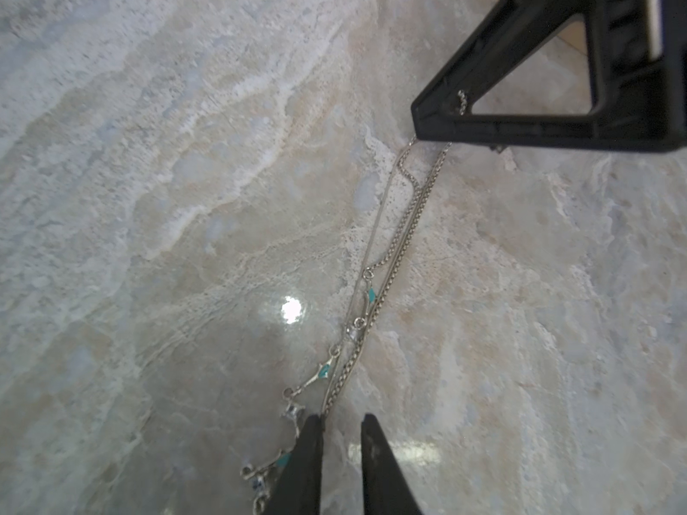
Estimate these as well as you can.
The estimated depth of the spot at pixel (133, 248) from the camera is 11 centimetres.
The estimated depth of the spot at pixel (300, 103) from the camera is 14 centimetres.
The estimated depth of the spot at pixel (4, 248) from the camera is 10 centimetres.
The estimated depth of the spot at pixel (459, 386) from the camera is 12 centimetres.
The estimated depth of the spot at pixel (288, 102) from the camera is 14 centimetres.
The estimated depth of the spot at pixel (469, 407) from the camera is 12 centimetres.
